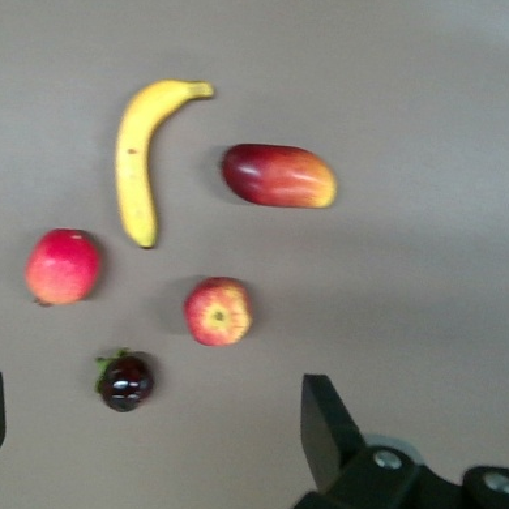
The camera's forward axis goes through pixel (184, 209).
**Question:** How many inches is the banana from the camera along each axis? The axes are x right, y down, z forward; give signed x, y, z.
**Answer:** (-1.0, -4.7, 21.4)

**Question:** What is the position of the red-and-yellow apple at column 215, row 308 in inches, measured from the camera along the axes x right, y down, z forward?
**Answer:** (1.3, 4.0, 20.3)

